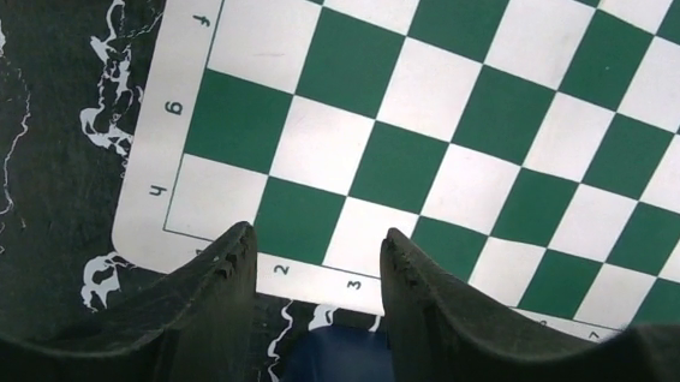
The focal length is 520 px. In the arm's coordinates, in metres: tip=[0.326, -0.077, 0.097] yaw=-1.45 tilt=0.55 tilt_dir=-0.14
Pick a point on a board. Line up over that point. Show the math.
Board: pixel (512, 69)
Spot straight below the gripper: (289, 153)
Error right in the image ≈ 0.097 m
Error up in the image ≈ 0.035 m
Image right, in the arm's axes = (cos(yaw), sin(yaw)) = (cos(-1.45), sin(-1.45)) = (0.121, -0.993)
Image up, in the arm's axes = (-sin(yaw), cos(yaw)) = (0.993, 0.121)
Move = error right · image right + error up · image up = 0.097 · (0.121, -0.993) + 0.035 · (0.993, 0.121) = (0.046, -0.092) m
Goal = tip + move = (0.326, -0.077) + (0.046, -0.092) = (0.372, -0.169) m
Length of the move = √(0.046² + (-0.092)²) = 0.103 m
Lined up before moving (within 0.02 m)? 0.103 ≥ 0.02, so no
